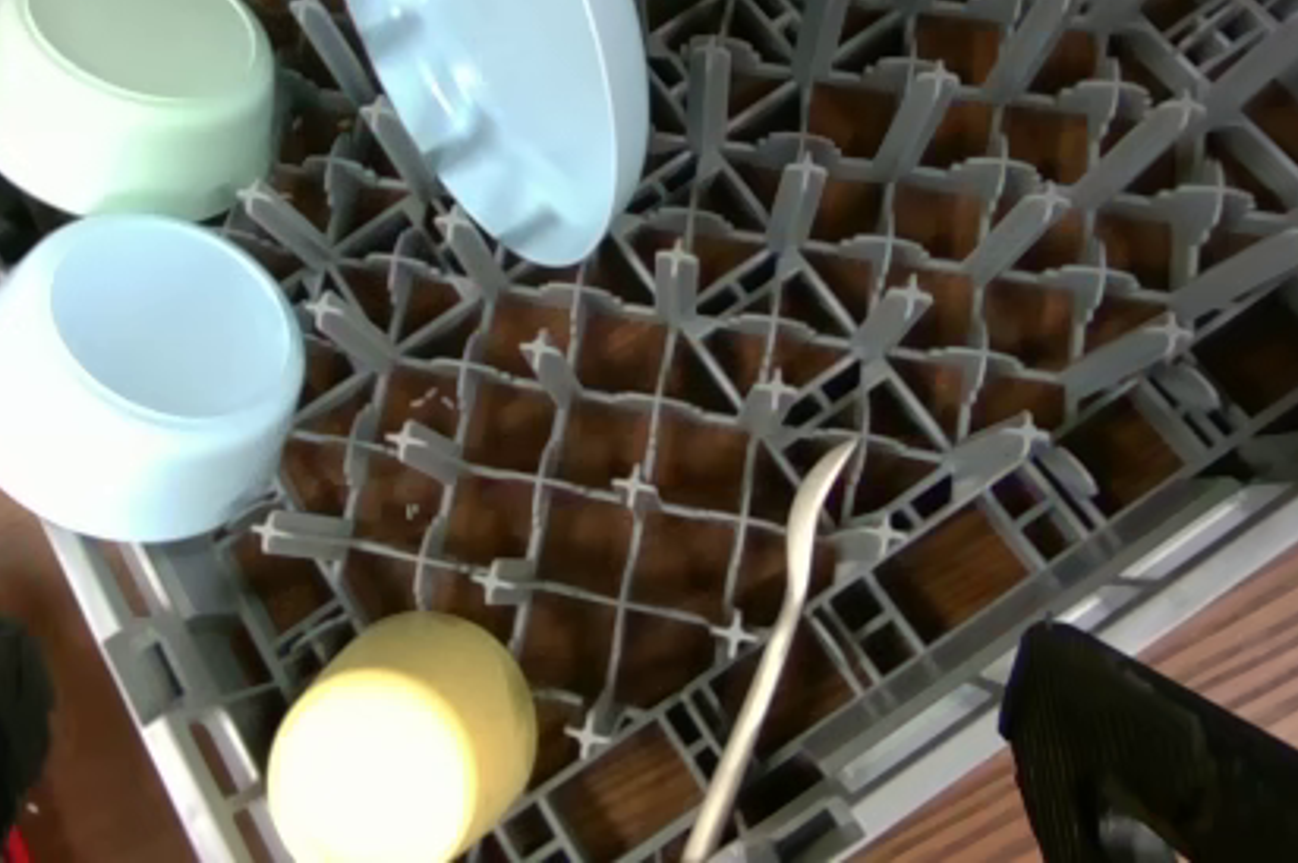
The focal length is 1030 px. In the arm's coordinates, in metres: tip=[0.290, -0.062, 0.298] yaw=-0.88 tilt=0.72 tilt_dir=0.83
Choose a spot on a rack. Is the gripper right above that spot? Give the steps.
Rack: at (1038, 203)
Going straight down, the gripper lands at: (622, 609)
Error right in the picture ≈ 0.135 m
Error up in the picture ≈ 0.124 m
Picture right, in the arm's axes = (cos(yaw), sin(yaw)) = (cos(-0.88), sin(-0.88)) = (0.637, -0.771)
Picture up, in the arm's axes = (-sin(yaw), cos(yaw)) = (0.771, 0.637)
Move = error right · picture right + error up · picture up = 0.135 · (0.637, -0.771) + 0.124 · (0.771, 0.637) = (0.182, -0.025) m
Goal = tip + move = (0.290, -0.062) + (0.182, -0.025) = (0.472, -0.087) m
Length of the move = √(0.182² + (-0.025)²) = 0.184 m
Lined up (within 0.02 m)? 0.184 ≥ 0.02, so no
